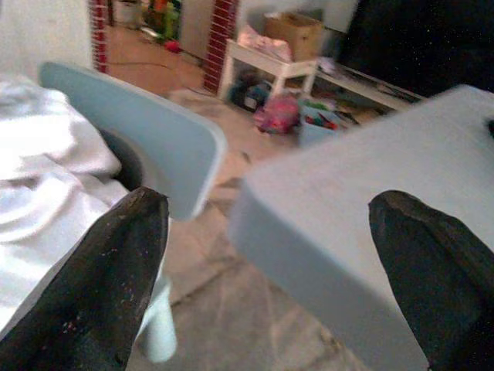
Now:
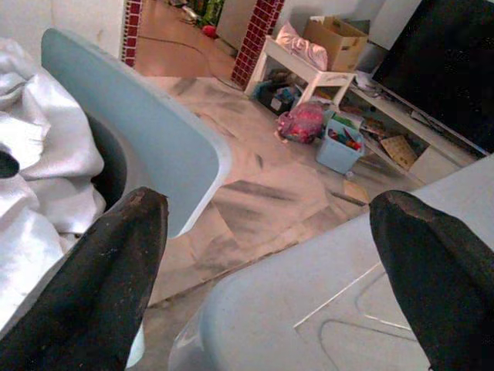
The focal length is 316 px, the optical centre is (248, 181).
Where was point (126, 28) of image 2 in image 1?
[96, 56]
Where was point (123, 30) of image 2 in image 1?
[93, 59]
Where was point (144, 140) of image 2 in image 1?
[148, 139]
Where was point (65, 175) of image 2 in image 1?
[92, 173]
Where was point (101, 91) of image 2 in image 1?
[102, 106]
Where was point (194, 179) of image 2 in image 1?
[198, 162]
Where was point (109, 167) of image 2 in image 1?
[124, 166]
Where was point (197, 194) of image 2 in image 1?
[203, 174]
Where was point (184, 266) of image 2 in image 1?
[197, 263]
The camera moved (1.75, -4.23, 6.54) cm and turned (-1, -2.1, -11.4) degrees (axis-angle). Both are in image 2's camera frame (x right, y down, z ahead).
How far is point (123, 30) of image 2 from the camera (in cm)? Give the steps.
In image 1: (93, 59)
Lens distortion: small
Corrected for the turn = (93, 59) rotated by (1, 2.1, 11.4) degrees = (133, 28)
Disparity in x = 133 − 123 = 10 px
Pixels from centre = 133 − 248 = -115 px
Depth = (focal length × move right − pixels from centre × move ahead) / disparity = (316 × 1.75 − (-115) × 6.54) / 10 = (553 − (-752.1)) / 10 = 1305.1 / 10 = 130.5 cm
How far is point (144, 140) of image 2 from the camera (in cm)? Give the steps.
In image 1: (148, 139)
Lens distortion: small
Corrected for the turn = (148, 139) rotated by (1, 2.1, 11.4) degrees = (171, 116)
Disparity in x = 171 − 144 = 27 px
Pixels from centre = 171 − 248 = -77 px
Depth = (focal length × move right − pixels from centre × move ahead) / disparity = (316 × 1.75 − (-77) × 6.54) / 27 = (553 − (-503.58)) / 27 = 1056.58 / 27 = 39.1 cm
